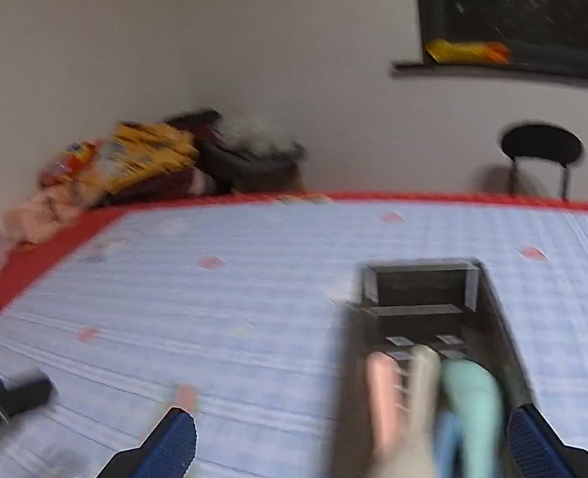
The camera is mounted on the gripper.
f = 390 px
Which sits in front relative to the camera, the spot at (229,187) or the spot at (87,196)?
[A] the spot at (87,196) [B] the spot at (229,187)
A
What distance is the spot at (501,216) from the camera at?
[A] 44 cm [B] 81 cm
A
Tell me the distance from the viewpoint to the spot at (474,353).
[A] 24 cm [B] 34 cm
A
